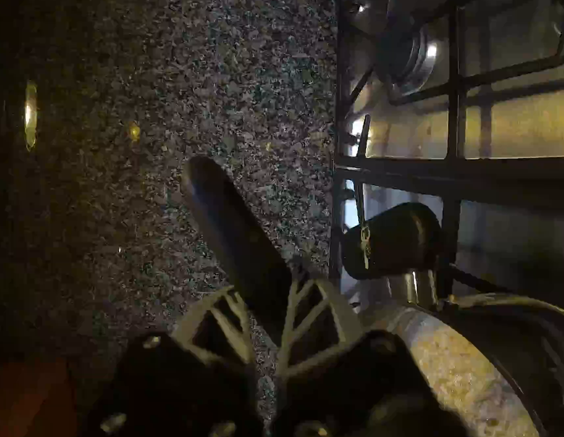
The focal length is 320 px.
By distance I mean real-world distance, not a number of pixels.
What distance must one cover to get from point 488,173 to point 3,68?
2.052 ft

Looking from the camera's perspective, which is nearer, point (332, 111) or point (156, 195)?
point (156, 195)

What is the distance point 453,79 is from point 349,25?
0.781 feet

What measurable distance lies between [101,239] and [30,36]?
0.33 meters

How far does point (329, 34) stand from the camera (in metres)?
0.52

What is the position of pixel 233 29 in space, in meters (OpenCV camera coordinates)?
(-0.076, -0.303, 0.476)

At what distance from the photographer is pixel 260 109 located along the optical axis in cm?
50.9

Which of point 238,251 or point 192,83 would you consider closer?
point 238,251

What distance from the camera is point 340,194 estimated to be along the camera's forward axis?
0.47 m

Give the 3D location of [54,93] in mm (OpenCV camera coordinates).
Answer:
(-340, -184, 418)

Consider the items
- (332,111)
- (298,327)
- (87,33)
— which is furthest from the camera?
(332,111)

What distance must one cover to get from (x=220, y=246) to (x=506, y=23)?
26.8 cm

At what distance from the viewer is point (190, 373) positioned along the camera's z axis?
2.79 inches

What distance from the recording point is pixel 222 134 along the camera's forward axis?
1.636ft

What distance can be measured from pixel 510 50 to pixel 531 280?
174 mm

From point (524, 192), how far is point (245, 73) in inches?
16.79

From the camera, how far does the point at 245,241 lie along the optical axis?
109mm

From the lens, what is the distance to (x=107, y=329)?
497 millimetres

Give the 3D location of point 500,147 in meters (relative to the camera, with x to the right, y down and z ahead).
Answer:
(0.187, -0.059, 0.257)

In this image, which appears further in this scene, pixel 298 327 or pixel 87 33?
pixel 87 33

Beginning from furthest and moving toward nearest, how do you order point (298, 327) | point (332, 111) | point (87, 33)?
point (332, 111) > point (87, 33) > point (298, 327)

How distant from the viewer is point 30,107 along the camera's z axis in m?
0.41

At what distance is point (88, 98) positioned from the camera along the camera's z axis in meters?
0.43
